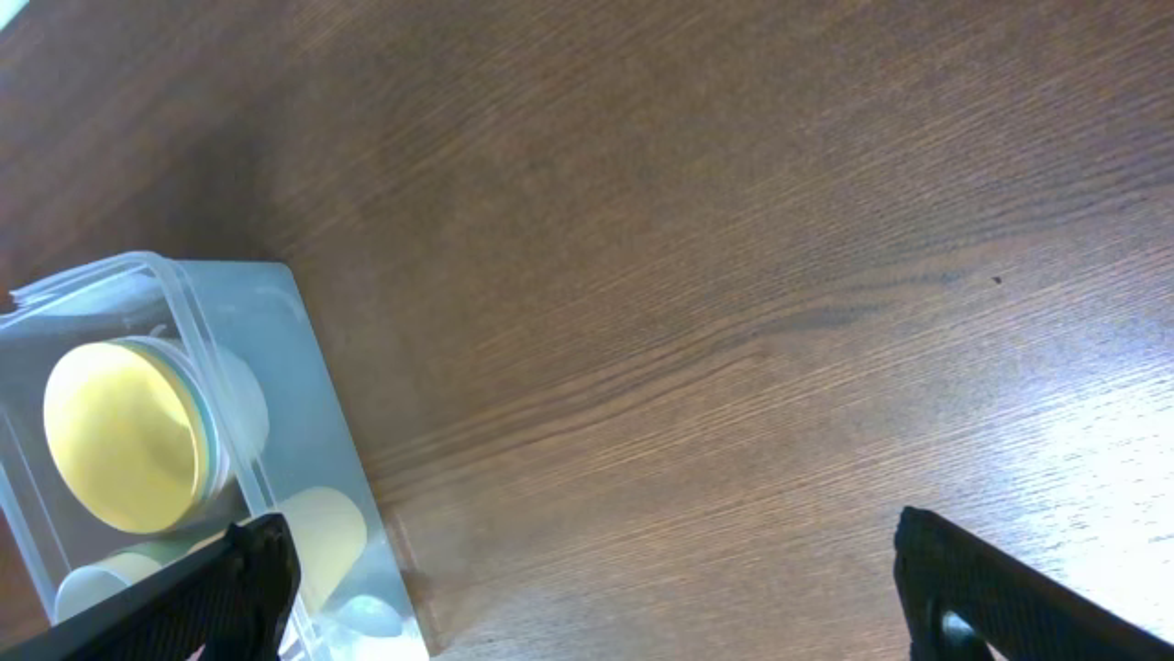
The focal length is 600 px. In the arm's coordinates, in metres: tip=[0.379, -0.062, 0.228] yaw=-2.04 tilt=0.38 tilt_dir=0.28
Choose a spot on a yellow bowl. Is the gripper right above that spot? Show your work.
Yellow bowl: at (123, 425)
Going straight down, the gripper lands at: (700, 330)
Gap right in the image ≈ -0.334 m
Gap up in the image ≈ -0.064 m
Image right, in the arm's axes = (cos(yaw), sin(yaw)) = (cos(-2.04), sin(-2.04)) = (-0.452, -0.892)
Image up, in the arm's axes = (-sin(yaw), cos(yaw)) = (0.892, -0.452)
Move = gap right × image right + gap up × image up = -0.334 × (-0.452, -0.892) + (-0.064) × (0.892, -0.452) = (0.094, 0.327) m
Goal = tip + move = (0.379, -0.062) + (0.094, 0.327) = (0.473, 0.265) m
Length of the move = √(0.094² + 0.327²) = 0.340 m
Lined up (within 0.02 m)? 0.340 ≥ 0.02, so no
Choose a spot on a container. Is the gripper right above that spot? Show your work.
Container: at (217, 311)
Going straight down, the gripper lands at: (700, 330)
Gap right in the image ≈ -0.244 m
Gap up in the image ≈ 0.010 m
Image right, in the arm's axes = (cos(yaw), sin(yaw)) = (cos(-2.04), sin(-2.04)) = (-0.452, -0.892)
Image up, in the arm's axes = (-sin(yaw), cos(yaw)) = (0.892, -0.452)
Move = gap right × image right + gap up × image up = -0.244 × (-0.452, -0.892) + 0.010 × (0.892, -0.452) = (0.119, 0.213) m
Goal = tip + move = (0.379, -0.062) + (0.119, 0.213) = (0.498, 0.151) m
Length of the move = √(0.119² + 0.213²) = 0.244 m
Lined up (within 0.02 m)? 0.244 ≥ 0.02, so no
